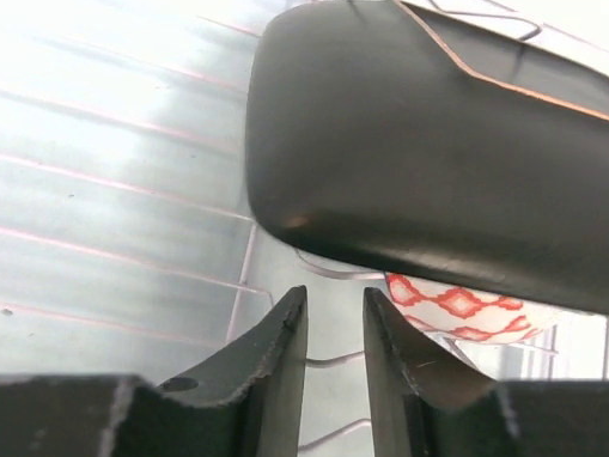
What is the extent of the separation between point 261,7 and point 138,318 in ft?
0.604

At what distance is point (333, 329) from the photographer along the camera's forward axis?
0.784 feet

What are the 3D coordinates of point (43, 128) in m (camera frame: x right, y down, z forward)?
(-0.127, -0.048, 0.238)

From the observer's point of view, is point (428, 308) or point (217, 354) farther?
point (428, 308)

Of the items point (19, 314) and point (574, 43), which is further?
point (574, 43)

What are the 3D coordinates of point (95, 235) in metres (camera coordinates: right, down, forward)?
(-0.100, 0.004, 0.231)

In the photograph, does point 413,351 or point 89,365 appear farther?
point 89,365

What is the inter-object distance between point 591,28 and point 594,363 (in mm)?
232

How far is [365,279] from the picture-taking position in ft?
0.814

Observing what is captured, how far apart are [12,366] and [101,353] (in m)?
0.036

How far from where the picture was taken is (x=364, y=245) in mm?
78

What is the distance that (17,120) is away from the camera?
237 millimetres

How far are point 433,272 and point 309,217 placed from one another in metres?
0.024

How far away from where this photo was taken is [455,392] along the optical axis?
70 millimetres

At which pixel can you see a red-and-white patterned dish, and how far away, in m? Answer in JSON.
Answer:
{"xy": [464, 306], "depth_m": 0.143}

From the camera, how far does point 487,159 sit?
8.6 cm

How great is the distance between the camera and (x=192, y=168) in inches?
9.72

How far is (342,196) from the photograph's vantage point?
7.9 cm
